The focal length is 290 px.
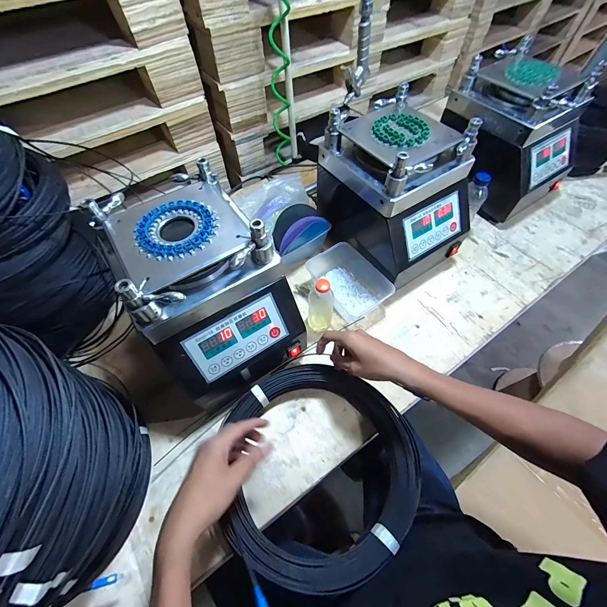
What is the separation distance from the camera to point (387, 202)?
51.4cm

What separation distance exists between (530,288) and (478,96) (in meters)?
0.472

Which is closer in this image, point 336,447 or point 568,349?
point 336,447

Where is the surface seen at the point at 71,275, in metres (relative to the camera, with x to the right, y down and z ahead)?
(-0.446, -0.053, 0.559)

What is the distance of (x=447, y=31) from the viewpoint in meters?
1.101

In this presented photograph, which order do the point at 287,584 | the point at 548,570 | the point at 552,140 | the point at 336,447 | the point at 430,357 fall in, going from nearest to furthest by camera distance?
the point at 548,570, the point at 287,584, the point at 336,447, the point at 430,357, the point at 552,140

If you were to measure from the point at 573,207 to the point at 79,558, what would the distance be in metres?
1.275

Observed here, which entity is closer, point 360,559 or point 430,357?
point 360,559

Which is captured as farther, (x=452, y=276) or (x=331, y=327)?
(x=452, y=276)

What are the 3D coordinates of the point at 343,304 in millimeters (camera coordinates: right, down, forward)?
(89, 3, 644)

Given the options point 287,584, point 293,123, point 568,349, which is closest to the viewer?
point 287,584

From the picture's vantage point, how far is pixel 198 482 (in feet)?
1.117

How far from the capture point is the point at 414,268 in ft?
2.281

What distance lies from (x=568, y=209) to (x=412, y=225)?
62.0 cm

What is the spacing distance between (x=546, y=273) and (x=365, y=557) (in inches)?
29.06

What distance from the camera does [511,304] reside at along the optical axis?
0.667m

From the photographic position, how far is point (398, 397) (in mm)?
560

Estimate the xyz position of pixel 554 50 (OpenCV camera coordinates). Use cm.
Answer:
(151.2, -152.2, 175.0)

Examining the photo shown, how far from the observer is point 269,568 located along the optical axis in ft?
1.275

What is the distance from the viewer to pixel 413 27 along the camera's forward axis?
111.3 cm

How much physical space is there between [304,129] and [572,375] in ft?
3.558

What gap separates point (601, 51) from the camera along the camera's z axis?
5.347 ft

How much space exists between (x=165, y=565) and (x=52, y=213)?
0.568m
